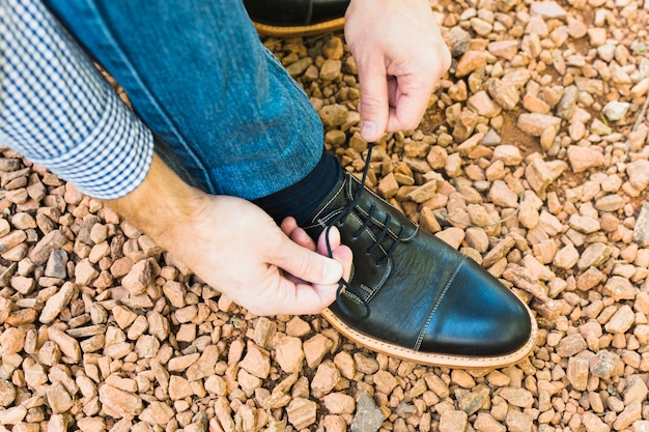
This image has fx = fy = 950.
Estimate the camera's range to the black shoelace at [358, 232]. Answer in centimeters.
89.3 centimeters
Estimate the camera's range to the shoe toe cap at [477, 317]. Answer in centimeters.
89.8 centimeters
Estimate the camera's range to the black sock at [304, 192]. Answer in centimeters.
86.3 centimeters
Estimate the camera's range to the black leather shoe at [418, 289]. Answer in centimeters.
90.9 centimeters
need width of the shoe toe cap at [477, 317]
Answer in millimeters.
94 millimeters
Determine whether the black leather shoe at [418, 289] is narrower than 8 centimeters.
No
